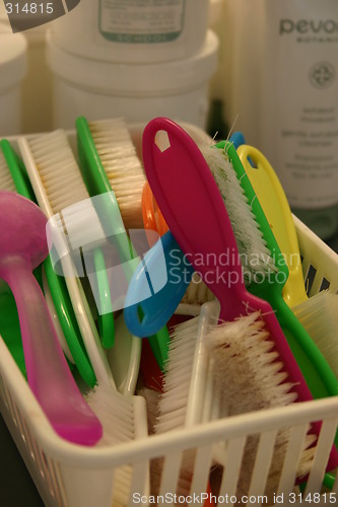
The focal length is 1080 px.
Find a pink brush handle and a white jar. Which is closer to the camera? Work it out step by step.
Pink brush handle: at (206, 229), depth ≈ 49.4 cm
White jar: at (130, 87), depth ≈ 66.2 cm
Depths: 49.4 < 66.2
Closer: pink brush handle
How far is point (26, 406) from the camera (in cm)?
44.9
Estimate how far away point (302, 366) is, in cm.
50.8
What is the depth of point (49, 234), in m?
0.543
